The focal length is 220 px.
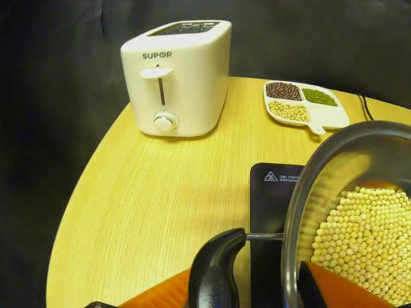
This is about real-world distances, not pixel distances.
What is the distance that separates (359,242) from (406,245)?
6.0 centimetres

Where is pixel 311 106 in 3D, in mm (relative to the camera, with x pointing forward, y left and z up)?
(356, -186, 102)

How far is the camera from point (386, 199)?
162mm

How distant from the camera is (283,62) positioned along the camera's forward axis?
41.8 centimetres

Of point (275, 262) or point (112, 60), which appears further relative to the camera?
point (112, 60)

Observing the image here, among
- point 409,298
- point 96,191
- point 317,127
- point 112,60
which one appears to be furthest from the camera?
point 112,60

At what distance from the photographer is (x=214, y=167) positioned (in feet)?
0.881

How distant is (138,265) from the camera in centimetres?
17.8

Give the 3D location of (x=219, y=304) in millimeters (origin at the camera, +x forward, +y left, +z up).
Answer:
(78, -2, -77)

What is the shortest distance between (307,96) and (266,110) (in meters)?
0.106

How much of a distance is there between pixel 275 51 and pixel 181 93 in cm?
28.2

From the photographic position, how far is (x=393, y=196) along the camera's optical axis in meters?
0.162

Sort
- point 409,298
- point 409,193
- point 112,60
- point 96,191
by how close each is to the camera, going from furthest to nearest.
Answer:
point 112,60, point 96,191, point 409,193, point 409,298

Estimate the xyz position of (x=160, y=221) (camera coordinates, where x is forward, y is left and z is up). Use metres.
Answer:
(0.214, 0.049, -0.077)

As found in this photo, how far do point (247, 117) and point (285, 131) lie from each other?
0.218 ft

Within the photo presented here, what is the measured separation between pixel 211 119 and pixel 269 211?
0.562 ft

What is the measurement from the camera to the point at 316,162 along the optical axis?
12.3cm

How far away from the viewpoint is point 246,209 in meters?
0.222

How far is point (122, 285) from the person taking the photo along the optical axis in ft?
0.531

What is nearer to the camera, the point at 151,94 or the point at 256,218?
the point at 256,218

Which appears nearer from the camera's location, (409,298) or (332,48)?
(409,298)

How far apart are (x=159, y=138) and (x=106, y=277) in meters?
0.215

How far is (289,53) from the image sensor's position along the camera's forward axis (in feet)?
1.306
